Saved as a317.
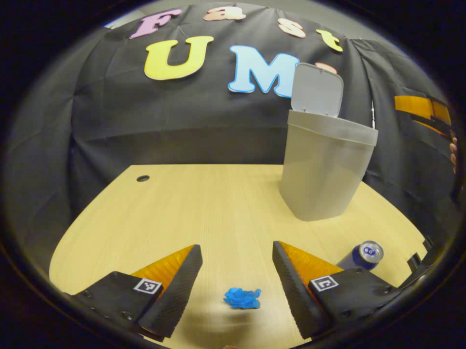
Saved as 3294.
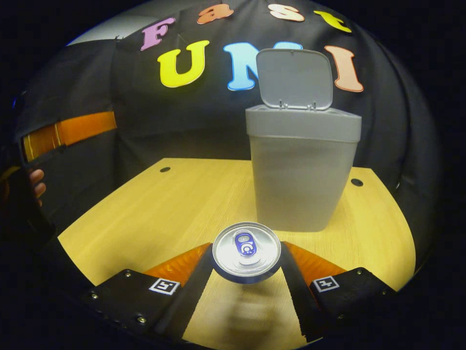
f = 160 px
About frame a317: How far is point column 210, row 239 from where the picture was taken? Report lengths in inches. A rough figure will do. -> 12
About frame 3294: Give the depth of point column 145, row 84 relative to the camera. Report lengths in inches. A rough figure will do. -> 24
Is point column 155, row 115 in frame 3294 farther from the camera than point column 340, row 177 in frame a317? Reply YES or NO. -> YES
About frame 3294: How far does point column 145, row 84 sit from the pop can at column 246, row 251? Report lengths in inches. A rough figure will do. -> 37
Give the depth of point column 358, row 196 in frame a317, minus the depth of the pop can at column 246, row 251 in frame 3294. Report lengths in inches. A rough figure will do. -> 15
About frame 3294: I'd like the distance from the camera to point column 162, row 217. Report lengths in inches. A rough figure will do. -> 15
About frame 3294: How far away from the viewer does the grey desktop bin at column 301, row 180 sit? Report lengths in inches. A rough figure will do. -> 9
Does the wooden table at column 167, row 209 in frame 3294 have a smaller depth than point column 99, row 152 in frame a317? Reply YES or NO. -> YES
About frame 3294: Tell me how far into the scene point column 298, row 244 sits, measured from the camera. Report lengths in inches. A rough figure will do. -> 11
